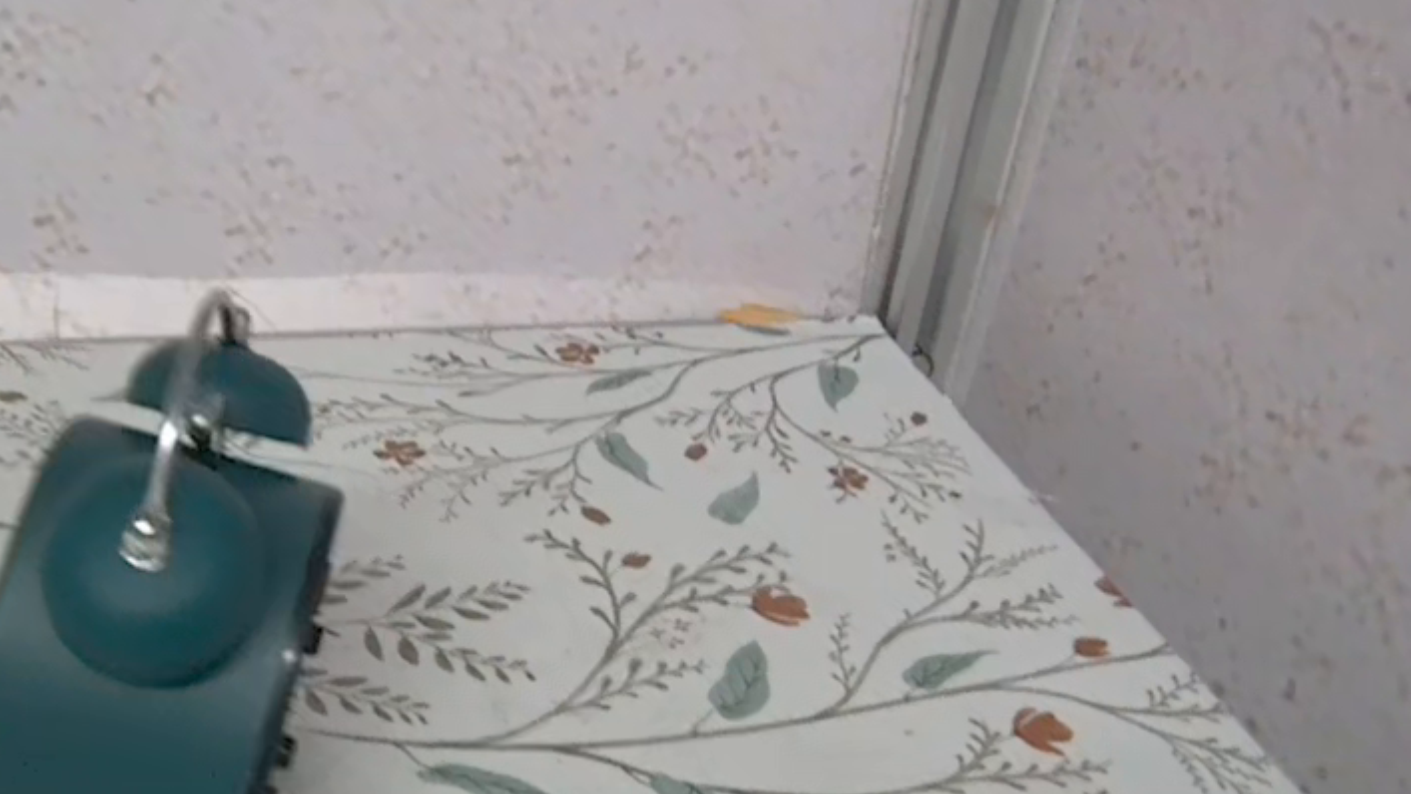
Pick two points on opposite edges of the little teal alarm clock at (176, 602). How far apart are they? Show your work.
Actual size ≈ 5.8 cm
Edge pixels: (3, 553), (320, 643)
Size in pixels = √((320 - 3)² + (643 - 553)²) = 330 px
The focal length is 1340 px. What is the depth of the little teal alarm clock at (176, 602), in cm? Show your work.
Distance from the camera = focal length · actual size / size in pixels = 1340 · 5.8 / 330 = 23.6 cm
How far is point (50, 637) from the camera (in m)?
0.237
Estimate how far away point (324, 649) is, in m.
0.345
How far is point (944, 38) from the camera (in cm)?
52.7
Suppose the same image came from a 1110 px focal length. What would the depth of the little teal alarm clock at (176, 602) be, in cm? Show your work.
Distance from the camera = focal length · actual size / size in pixels = 1110 · 5.8 / 330 = 19.5 cm
